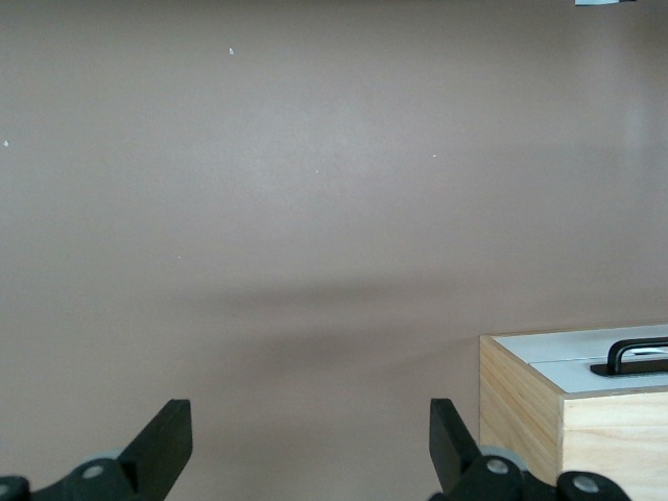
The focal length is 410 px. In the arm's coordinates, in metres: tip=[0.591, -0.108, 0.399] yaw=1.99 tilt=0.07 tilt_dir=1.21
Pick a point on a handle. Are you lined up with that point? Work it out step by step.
Handle: pixel (613, 370)
Spot straight below the gripper: (315, 259)
Offset right in the image ≈ 0.319 m
Offset up in the image ≈ -0.104 m
Image right, in the arm's axes = (cos(yaw), sin(yaw)) = (cos(1.99), sin(1.99)) = (-0.407, 0.913)
Image up, in the arm's axes = (-sin(yaw), cos(yaw)) = (-0.913, -0.407)
Move = offset right × image right + offset up × image up = 0.319 × (-0.407, 0.913) + (-0.104) × (-0.913, -0.407) = (-0.035, 0.334) m
Goal = tip + move = (0.591, -0.108) + (-0.035, 0.334) = (0.556, 0.226) m
Length of the move = √((-0.035)² + 0.334²) = 0.336 m
Lined up (within 0.02 m)? 0.336 ≥ 0.02, so no
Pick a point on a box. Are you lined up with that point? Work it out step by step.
Box: pixel (565, 416)
Spot straight below the gripper: (315, 259)
Offset right in the image ≈ 0.241 m
Offset up in the image ≈ -0.130 m
Image right, in the arm's axes = (cos(yaw), sin(yaw)) = (cos(1.99), sin(1.99)) = (-0.407, 0.913)
Image up, in the arm's axes = (-sin(yaw), cos(yaw)) = (-0.913, -0.407)
Move = offset right × image right + offset up × image up = 0.241 × (-0.407, 0.913) + (-0.130) × (-0.913, -0.407) = (0.021, 0.273) m
Goal = tip + move = (0.591, -0.108) + (0.021, 0.273) = (0.612, 0.165) m
Length of the move = √(0.021² + 0.273²) = 0.274 m
Lined up (within 0.02 m)? 0.274 ≥ 0.02, so no
